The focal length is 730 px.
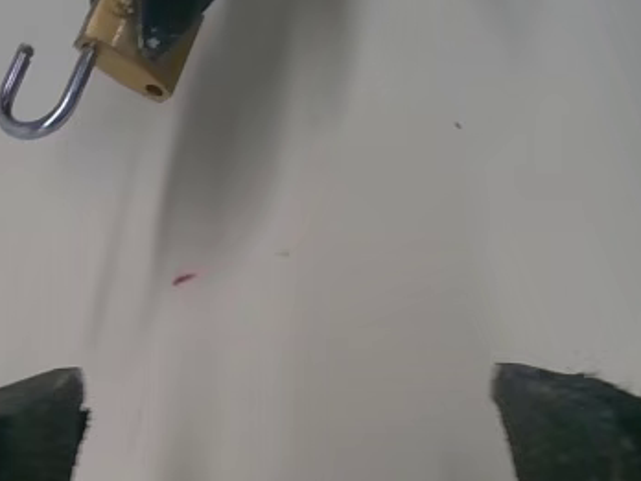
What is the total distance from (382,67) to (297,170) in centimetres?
5.0

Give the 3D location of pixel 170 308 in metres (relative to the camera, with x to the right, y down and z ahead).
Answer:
(-0.044, 0.020, 0.207)

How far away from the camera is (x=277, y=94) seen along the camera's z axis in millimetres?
259

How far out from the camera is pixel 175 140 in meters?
0.26

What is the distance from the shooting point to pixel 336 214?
218 millimetres

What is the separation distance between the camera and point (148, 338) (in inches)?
7.91

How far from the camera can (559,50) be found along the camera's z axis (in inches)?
9.35

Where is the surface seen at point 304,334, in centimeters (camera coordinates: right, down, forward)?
(-0.4, 2.5, 19.2)

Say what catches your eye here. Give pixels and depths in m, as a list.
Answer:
- padlock (133,43): 0.178 m

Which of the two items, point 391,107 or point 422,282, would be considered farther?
point 391,107

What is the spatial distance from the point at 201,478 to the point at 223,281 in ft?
0.20

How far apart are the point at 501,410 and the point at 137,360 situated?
121 millimetres

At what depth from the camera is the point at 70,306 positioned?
8.44 inches

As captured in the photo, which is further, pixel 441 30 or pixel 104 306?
pixel 441 30

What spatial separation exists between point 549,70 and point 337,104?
0.07m

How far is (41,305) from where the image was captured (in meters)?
0.22

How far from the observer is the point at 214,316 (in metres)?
0.20

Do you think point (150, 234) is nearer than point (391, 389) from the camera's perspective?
No
